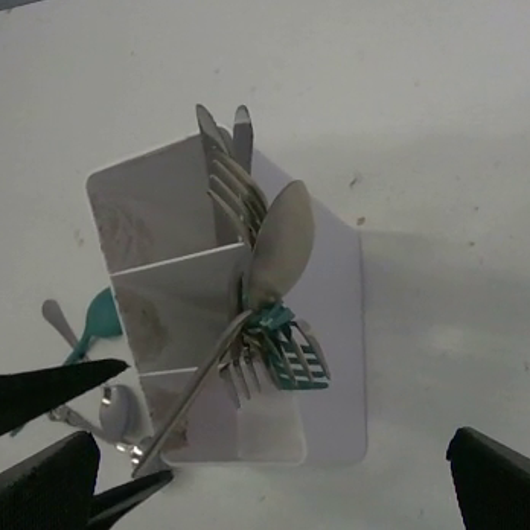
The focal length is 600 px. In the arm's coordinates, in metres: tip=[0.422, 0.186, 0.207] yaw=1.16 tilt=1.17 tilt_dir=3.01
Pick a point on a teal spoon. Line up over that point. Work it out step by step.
Teal spoon: at (104, 325)
Spot straight below the gripper: (483, 456)
Gap right in the image ≈ -0.280 m
Gap up in the image ≈ 0.106 m
Image right, in the arm's axes = (cos(yaw), sin(yaw)) = (cos(1.16), sin(1.16)) = (0.399, 0.917)
Image up, in the arm's axes = (-sin(yaw), cos(yaw)) = (-0.917, 0.399)
Move = gap right × image right + gap up × image up = -0.280 × (0.399, 0.917) + 0.106 × (-0.917, 0.399) = (-0.209, -0.214) m
Goal = tip + move = (0.422, 0.186) + (-0.209, -0.214) = (0.213, -0.028) m
Length of the move = √((-0.209)² + (-0.214)²) = 0.299 m
Lined up before moving (within 0.02 m)? 0.299 ≥ 0.02, so no
